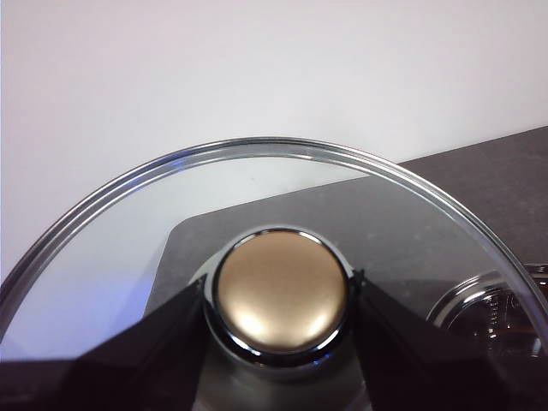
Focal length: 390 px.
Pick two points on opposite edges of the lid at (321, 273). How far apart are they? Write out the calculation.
Physical size ≈ 22.0 cm
Edges: (10, 273), (528, 273)
Size in the image = 528 − 10 = 518 px
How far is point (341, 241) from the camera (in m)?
0.684
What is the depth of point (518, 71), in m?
0.735
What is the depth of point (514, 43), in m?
0.704
